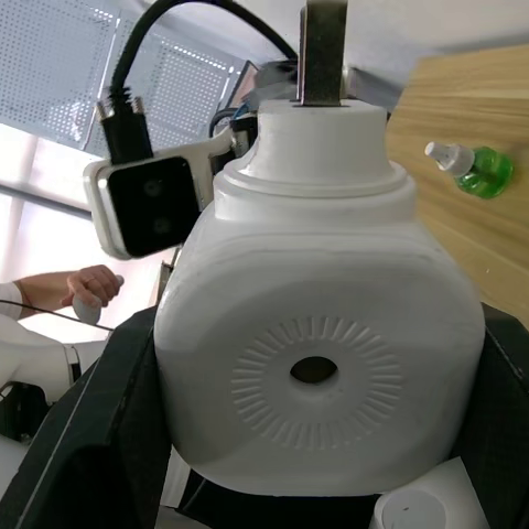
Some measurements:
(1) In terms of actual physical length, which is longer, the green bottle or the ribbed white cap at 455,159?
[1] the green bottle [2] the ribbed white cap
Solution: [1]
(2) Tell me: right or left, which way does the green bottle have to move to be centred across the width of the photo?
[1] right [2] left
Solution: [2]
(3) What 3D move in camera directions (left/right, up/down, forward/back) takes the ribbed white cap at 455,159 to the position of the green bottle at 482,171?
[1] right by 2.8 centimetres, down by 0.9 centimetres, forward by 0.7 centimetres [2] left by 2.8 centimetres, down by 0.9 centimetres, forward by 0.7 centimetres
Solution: [1]
